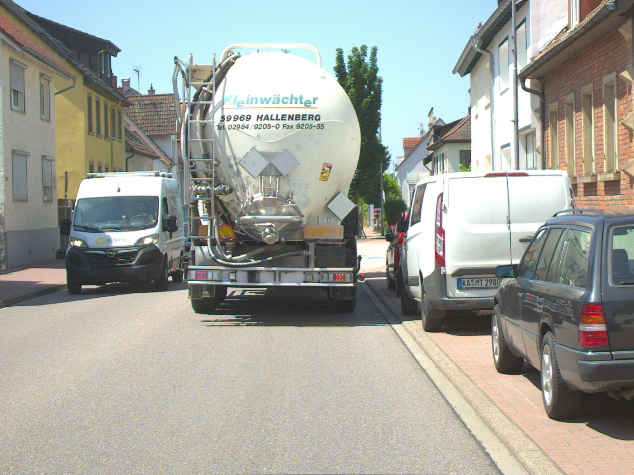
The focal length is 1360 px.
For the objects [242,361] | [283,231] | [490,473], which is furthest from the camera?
[283,231]

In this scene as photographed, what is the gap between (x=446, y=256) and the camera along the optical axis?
640 inches

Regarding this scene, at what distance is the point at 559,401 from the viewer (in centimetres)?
965

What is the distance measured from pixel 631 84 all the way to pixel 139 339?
10270mm

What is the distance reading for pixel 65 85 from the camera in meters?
47.6

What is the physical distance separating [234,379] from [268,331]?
5039mm

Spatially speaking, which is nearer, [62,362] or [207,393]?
[207,393]

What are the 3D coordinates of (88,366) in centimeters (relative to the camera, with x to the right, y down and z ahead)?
(-228, 128, 1356)

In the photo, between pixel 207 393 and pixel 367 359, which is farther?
pixel 367 359

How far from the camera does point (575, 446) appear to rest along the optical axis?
8.63 meters

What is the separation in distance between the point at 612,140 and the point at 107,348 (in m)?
12.0

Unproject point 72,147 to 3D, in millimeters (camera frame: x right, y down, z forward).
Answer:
(-9681, -3523, 53798)

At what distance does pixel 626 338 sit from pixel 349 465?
1925 mm

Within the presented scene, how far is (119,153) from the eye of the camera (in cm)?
5949

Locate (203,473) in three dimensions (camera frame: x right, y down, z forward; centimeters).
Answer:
(-67, 139, 804)

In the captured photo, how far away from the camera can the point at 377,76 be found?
6470 centimetres

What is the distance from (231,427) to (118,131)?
5031 cm

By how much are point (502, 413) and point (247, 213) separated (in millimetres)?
8617

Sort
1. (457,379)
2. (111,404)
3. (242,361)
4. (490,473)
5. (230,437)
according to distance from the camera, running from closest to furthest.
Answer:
1. (490,473)
2. (230,437)
3. (111,404)
4. (457,379)
5. (242,361)

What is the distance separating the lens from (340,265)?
1826 cm

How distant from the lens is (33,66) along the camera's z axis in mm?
42255

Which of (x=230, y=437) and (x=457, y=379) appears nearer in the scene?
(x=230, y=437)

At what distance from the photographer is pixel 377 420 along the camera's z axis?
10023 mm
